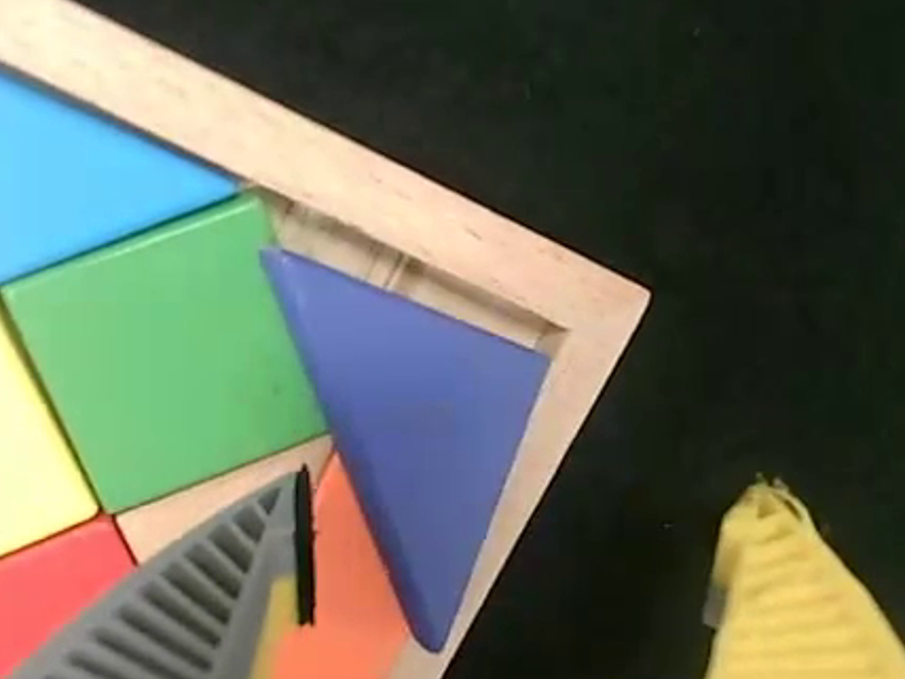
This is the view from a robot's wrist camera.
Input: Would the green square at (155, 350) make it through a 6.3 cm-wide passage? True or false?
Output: True.
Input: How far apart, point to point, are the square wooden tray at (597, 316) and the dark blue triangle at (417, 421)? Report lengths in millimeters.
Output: 30 mm.
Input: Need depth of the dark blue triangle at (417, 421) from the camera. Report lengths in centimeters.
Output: 13.9 cm.
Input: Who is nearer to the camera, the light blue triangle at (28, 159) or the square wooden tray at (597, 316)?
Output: The light blue triangle.
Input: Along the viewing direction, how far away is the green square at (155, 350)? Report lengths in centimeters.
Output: 12.8 cm.
